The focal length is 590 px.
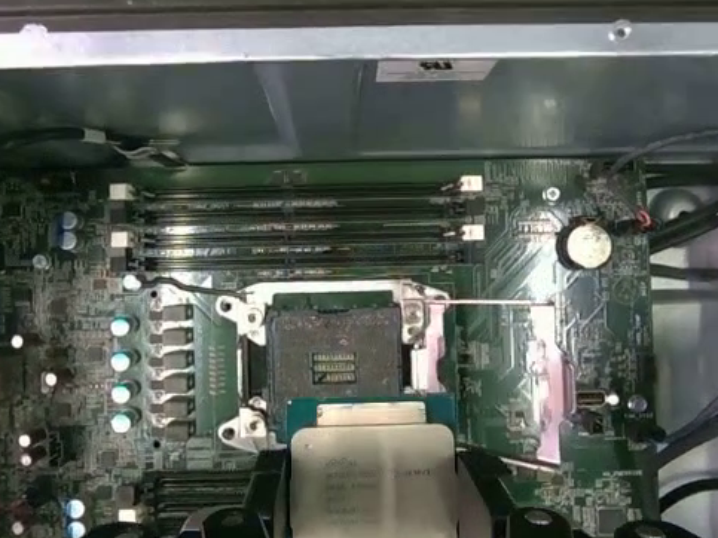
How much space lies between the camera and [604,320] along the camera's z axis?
10.56 inches

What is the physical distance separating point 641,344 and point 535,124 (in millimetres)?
121

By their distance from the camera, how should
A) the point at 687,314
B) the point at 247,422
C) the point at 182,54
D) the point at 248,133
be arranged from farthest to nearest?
the point at 687,314 > the point at 247,422 > the point at 248,133 > the point at 182,54

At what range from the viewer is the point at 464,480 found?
14.4 centimetres

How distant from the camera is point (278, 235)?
0.260 meters

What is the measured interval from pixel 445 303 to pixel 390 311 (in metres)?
0.024

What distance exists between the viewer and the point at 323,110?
18.6cm

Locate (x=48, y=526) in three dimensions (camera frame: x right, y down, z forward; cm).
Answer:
(-13.6, 11.3, 25.4)

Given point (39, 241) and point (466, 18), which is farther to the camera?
point (39, 241)

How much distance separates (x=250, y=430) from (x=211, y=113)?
5.40 inches

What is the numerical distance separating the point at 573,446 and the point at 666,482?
54 millimetres

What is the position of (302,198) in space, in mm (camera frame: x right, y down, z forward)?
(-25, -31, 260)

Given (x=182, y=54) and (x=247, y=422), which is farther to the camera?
(x=247, y=422)

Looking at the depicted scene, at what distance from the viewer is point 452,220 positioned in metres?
0.261

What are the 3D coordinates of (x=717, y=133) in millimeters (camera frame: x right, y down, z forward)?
(137, -52, 227)

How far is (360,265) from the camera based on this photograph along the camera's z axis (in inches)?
10.29

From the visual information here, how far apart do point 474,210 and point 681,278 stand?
0.378 feet

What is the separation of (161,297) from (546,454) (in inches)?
7.23

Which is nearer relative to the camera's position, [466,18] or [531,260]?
[466,18]

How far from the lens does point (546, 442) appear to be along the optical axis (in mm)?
266

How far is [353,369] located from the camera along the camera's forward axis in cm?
25.7

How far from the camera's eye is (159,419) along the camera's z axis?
258mm

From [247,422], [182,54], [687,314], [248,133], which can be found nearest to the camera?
[182,54]
